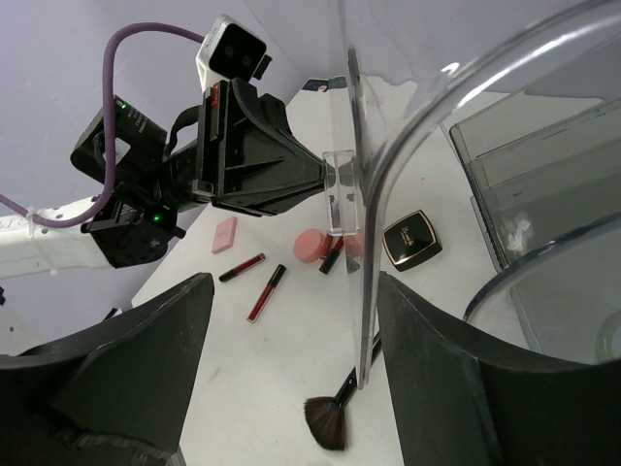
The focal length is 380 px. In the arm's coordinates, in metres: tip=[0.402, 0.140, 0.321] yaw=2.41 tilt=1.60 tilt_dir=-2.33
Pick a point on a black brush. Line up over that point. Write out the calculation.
Black brush: pixel (324, 412)
Going straight down, the gripper lands at: (496, 442)
Gap right in the image ≈ -0.176 m
Gap up in the image ≈ 0.053 m
Image right, in the arm's axes = (cos(yaw), sin(yaw)) = (cos(2.41), sin(2.41)) = (-0.744, 0.668)
Image up, in the arm's axes = (-sin(yaw), cos(yaw)) = (-0.668, -0.744)
Move = gap right × image right + gap up × image up = -0.176 × (-0.744, 0.668) + 0.053 × (-0.668, -0.744) = (0.096, -0.157) m
Goal = tip + move = (0.402, 0.140) + (0.096, -0.157) = (0.498, -0.017) m
Length of the move = √(0.096² + (-0.157)²) = 0.184 m
Lined up to begin with (within 0.02 m)? 0.184 ≥ 0.02, so no
